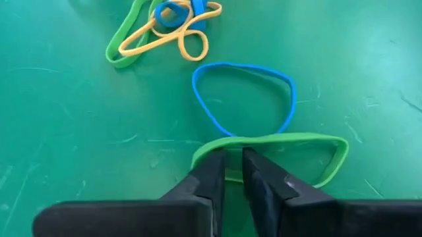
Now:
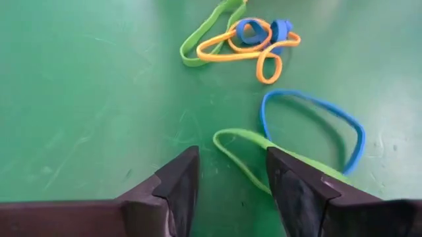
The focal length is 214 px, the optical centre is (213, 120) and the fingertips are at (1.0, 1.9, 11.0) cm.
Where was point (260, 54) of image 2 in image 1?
[179, 35]
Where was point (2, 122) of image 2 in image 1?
out of view
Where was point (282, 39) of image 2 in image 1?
[201, 12]
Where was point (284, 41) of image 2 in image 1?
[202, 14]
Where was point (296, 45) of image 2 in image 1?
[217, 14]
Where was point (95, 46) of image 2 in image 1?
[24, 77]
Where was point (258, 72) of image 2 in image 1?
[183, 52]
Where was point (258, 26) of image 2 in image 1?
[176, 6]
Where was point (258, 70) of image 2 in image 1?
[181, 50]
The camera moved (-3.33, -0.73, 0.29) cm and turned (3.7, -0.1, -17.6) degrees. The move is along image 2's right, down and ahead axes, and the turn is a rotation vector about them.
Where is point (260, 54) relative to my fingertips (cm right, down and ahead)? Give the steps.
In image 1: (179, 35)
Lens distortion: small
Without the rotation = (179, 35) rotated by (-3.7, 0.1, 17.6) degrees = (205, 44)
Disparity in x = 205 - 260 = -55 px
Pixels from centre = 205 - 213 = -8 px
Depth = (focal length * move right - pixels from centre * move ahead) / disparity = (214 * (-3.33) - (-8) * 0.29) / (-55) = (-712.62 - (-2.32)) / (-55) = -710.3 / (-55) = 12.9 cm
Right of the camera = (x - centre x) * depth / focal length = (260 - 213) * 12.9 / 214 = 2.8 cm
Down from the camera = (y - centre y) * depth / focal length = (54 - 120) * 12.9 / 214 = -4.0 cm
Offset = (right, down, depth) - fingertips = (2.8, -4.0, 12.9) - (1.0, 1.9, 11.0) = (1.8, -5.9, 1.9) cm
If I closed now, would that point be between the fingertips? no
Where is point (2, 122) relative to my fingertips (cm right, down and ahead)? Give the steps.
In image 1: out of view, so can't triangulate
Depth ~ 11.0 cm
Right of the camera ~ -11.0 cm
Down from the camera ~ 0.1 cm
Offset = (right, down, depth) - fingertips = (-11.0, 0.1, 11.0) - (1.0, 1.9, 11.0) = (-12.0, -1.8, 0.0) cm
If I closed now, would that point be between the fingertips? no
